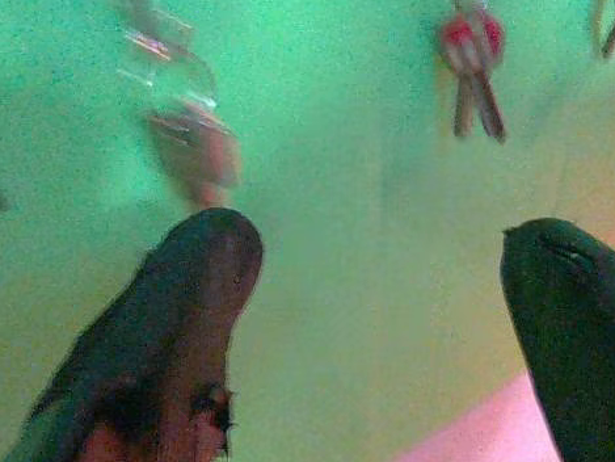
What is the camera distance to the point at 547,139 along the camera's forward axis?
0.218 metres

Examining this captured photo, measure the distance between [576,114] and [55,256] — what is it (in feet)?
0.671

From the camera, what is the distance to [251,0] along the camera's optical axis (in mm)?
121

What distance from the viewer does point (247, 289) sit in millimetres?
101

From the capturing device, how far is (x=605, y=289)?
7.1 cm

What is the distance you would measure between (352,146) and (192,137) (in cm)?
5.2

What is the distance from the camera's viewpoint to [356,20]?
139 mm

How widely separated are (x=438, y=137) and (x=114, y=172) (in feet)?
0.351

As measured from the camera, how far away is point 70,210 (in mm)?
122

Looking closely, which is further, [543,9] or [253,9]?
[543,9]

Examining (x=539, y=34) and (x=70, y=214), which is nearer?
(x=70, y=214)

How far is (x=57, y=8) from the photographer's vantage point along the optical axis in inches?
3.97

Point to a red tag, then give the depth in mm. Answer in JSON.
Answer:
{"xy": [474, 63], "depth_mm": 161}

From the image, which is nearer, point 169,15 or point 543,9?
point 169,15

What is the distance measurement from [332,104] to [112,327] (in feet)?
0.323

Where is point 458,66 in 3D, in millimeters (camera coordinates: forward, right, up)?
(163, 47, 52)

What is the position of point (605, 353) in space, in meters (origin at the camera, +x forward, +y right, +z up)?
(0.069, 0.039, -0.016)

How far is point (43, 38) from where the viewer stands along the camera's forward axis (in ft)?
0.337
